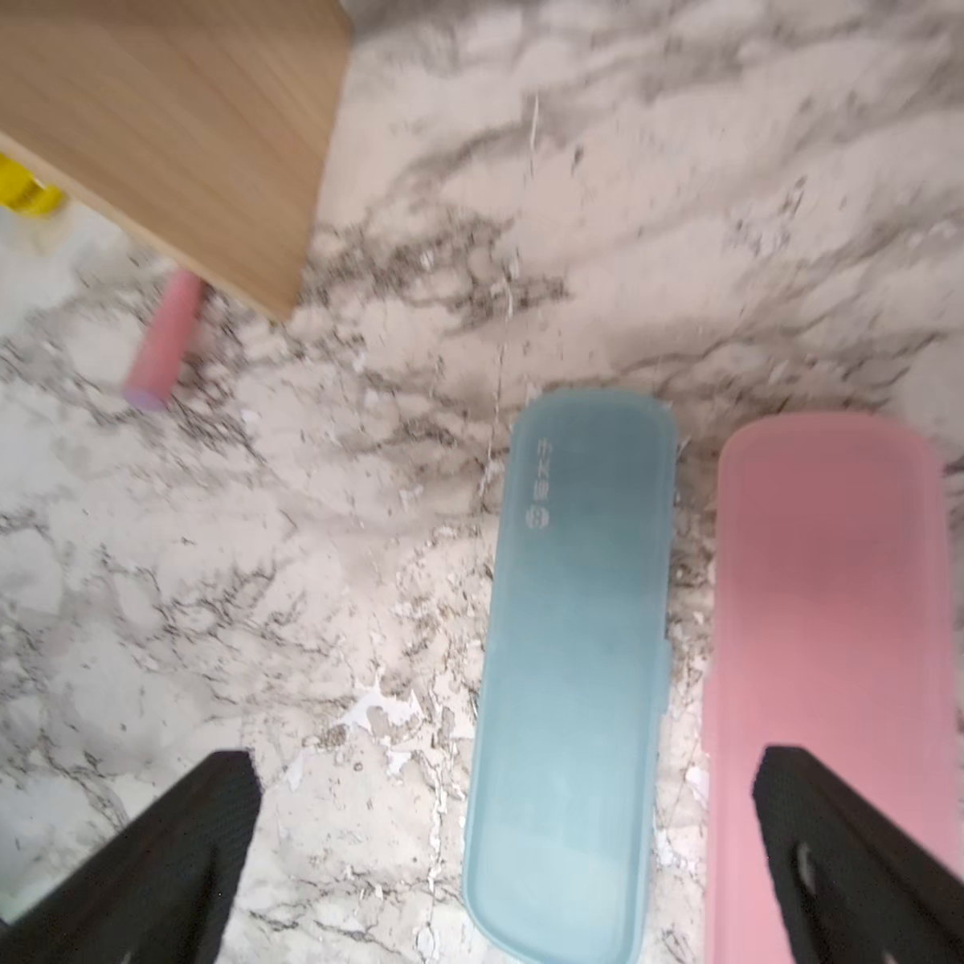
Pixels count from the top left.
How far must the fingertips go to be at the marble? -> Looks like 253 millimetres.
how far sideways is the pink case at pixel column 831, row 660 from the tool tip -> 118 millimetres to the right.
Along the approach vector, what's the offset from the TCP to the table teal case at pixel column 574, row 688? -> I'd say 102 millimetres.
right of the claw: the table teal case at pixel column 574, row 688? Write 1 for yes and 0 for no. -> 1
Estimate how much forward motion is left before the fingertips draw even with the pink case at pixel column 831, row 660. -> About 86 millimetres, forward only.
